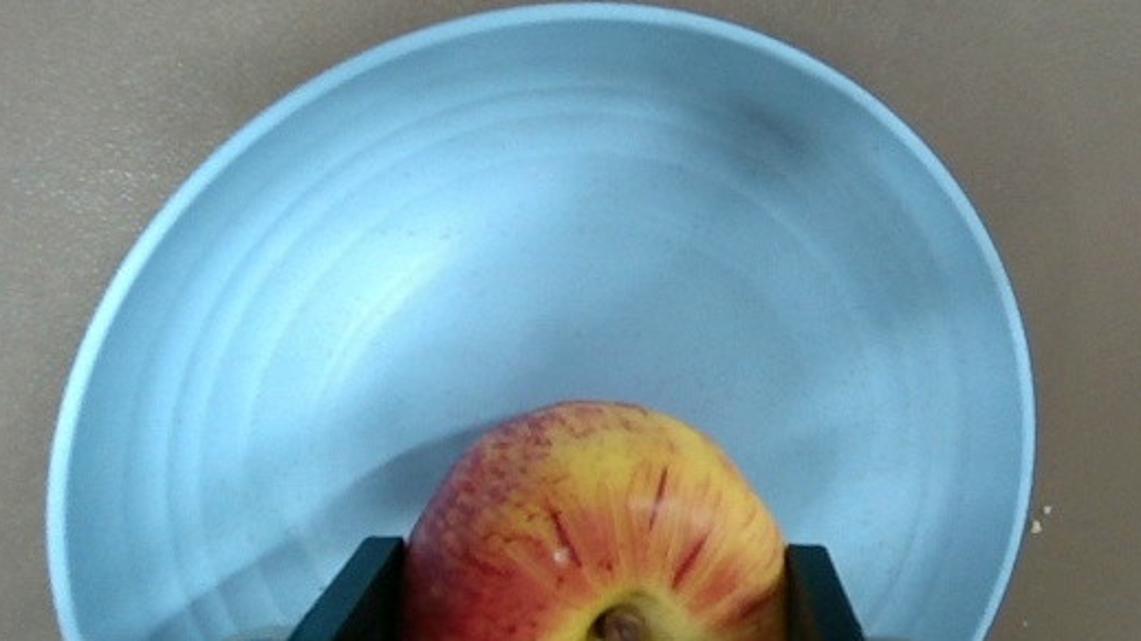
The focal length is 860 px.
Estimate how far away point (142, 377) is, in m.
0.159
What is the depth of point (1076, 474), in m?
0.232
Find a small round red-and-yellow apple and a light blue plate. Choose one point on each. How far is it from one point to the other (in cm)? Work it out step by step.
Small round red-and-yellow apple: at (593, 635), depth ≈ 12.9 cm
Light blue plate: at (520, 210), depth ≈ 17.9 cm
Gap in the image plane ≈ 7.1 cm
Depth gap = 17.9 - 12.9 = 5.0 cm
Straight-line distance = √(gap in the image plane² + depth gap²) = √(7.1² + 5.0²) = 8.7 cm
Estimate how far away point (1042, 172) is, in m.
0.213
